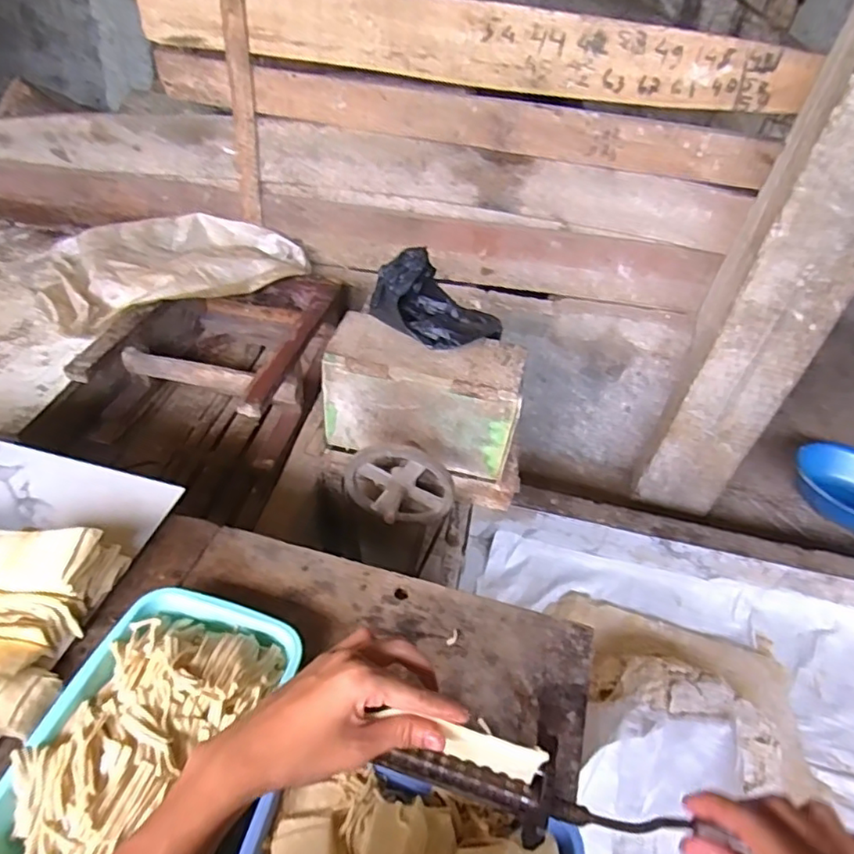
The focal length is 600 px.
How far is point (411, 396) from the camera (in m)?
1.078
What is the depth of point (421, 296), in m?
1.045
